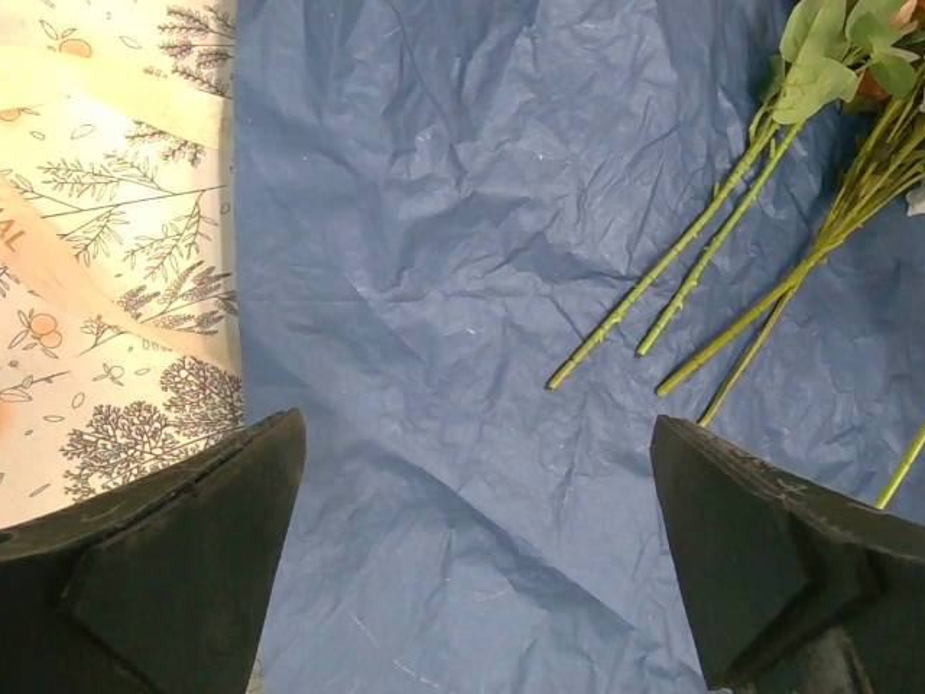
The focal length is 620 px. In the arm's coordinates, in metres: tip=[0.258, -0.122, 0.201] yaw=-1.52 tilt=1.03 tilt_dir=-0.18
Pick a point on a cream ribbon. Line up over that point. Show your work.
Cream ribbon: at (7, 217)
Going straight down, the gripper lands at: (350, 428)
Gap right in the picture ≈ -0.156 m
Gap up in the picture ≈ 0.092 m
Picture right, in the arm's axes = (cos(yaw), sin(yaw)) = (cos(-1.52), sin(-1.52)) = (0.051, -0.999)
Picture up, in the arm's axes = (-sin(yaw), cos(yaw)) = (0.999, 0.051)
Move = gap right × picture right + gap up × picture up = -0.156 × (0.051, -0.999) + 0.092 × (0.999, 0.051) = (0.084, 0.161) m
New position = tip + move = (0.258, -0.122) + (0.084, 0.161) = (0.342, 0.039) m
Distance to move = √(0.084² + 0.161²) = 0.182 m
Lined up before moving (within 0.02 m)? 0.182 ≥ 0.02, so no
